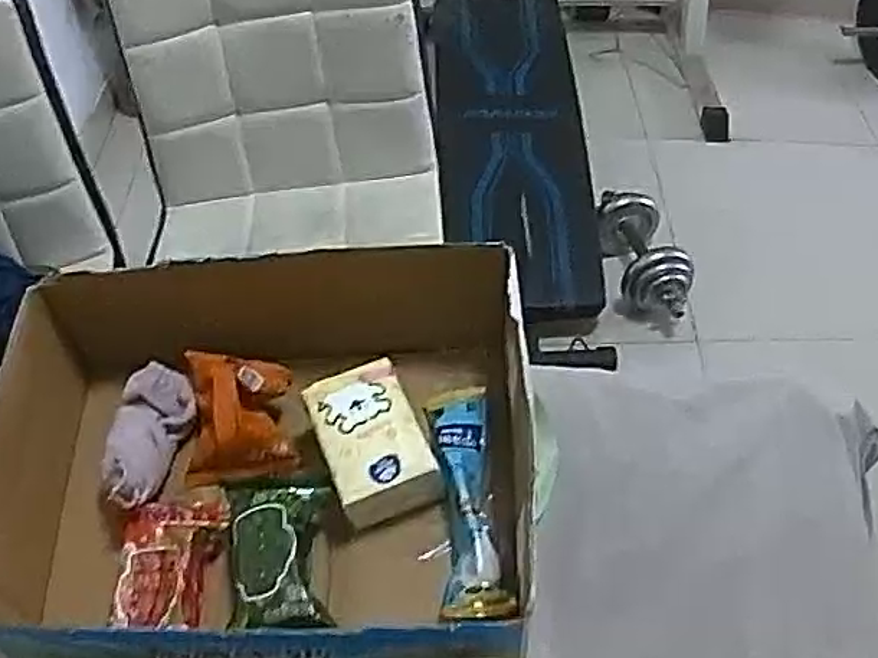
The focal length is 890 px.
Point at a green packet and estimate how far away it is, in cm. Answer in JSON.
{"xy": [271, 555], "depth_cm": 52.3}
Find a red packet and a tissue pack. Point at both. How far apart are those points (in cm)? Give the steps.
Red packet: at (157, 565), depth ≈ 53.9 cm
Tissue pack: at (373, 439), depth ≈ 54.6 cm
Difference across the image ≈ 15.6 cm
Depth difference = 54.6 − 53.9 = 0.7 cm
Straight-line distance = √(difference across the image² + depth difference²) = √(15.6² + 0.7²) = 15.6 cm
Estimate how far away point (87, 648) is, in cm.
48.1
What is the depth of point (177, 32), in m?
1.023
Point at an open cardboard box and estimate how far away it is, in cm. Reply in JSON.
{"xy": [6, 465], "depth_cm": 53.7}
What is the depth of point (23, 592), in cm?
53.7
